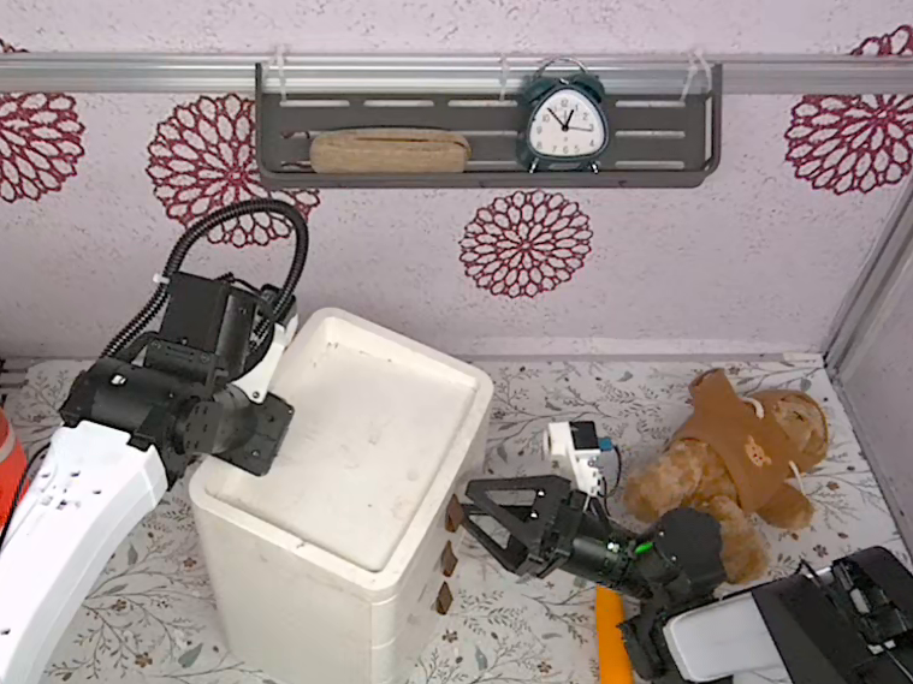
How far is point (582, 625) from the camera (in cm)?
98.5
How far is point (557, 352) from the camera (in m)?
1.281
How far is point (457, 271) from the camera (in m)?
1.178
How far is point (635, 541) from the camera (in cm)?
78.3
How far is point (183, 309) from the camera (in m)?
0.614
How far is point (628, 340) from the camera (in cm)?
126.6
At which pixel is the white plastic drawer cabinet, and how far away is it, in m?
(328, 567), 0.734 m
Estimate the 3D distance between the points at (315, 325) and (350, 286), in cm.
32.2
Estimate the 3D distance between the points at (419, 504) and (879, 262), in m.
0.754
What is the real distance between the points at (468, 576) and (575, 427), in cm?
26.0
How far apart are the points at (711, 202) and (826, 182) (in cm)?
13.3
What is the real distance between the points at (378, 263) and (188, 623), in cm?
51.5
